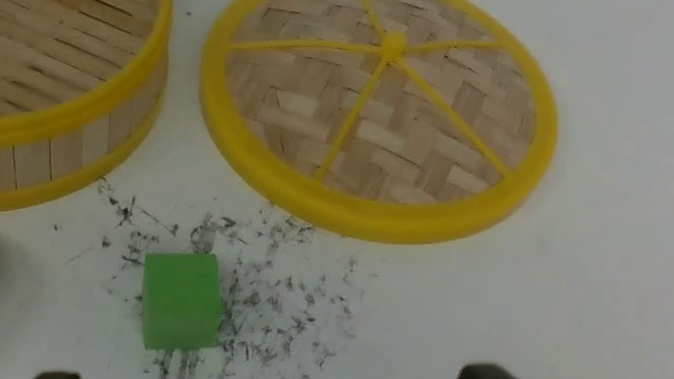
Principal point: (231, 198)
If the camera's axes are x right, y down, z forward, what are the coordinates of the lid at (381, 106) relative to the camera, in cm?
(8.6, -5.3, 53.3)
